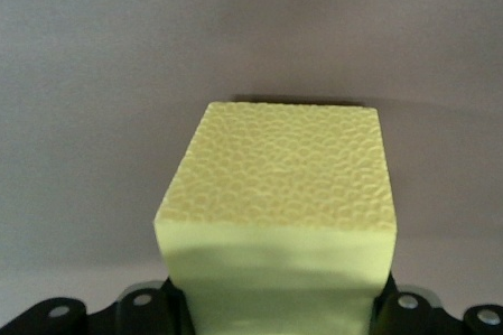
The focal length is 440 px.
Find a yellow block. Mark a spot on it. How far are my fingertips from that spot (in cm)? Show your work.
Where the fingertips would meet: at (287, 274), depth ~ 16.4 cm
Yellow block: at (275, 222), depth ~ 10.6 cm
Ahead = object depth - fingertip depth = 10.6 - 16.4 = -5.8 cm
Right of the fingertips ~ 0.1 cm
Down from the fingertips ~ -3.5 cm
Distance = sqrt(ahead**2 + right**2 + down**2) = sqrt((-5.8)**2 + 0.1**2 + (-3.5)**2) = 6.8 cm
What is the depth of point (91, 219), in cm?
19.0
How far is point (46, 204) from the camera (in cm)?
18.6
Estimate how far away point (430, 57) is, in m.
0.15
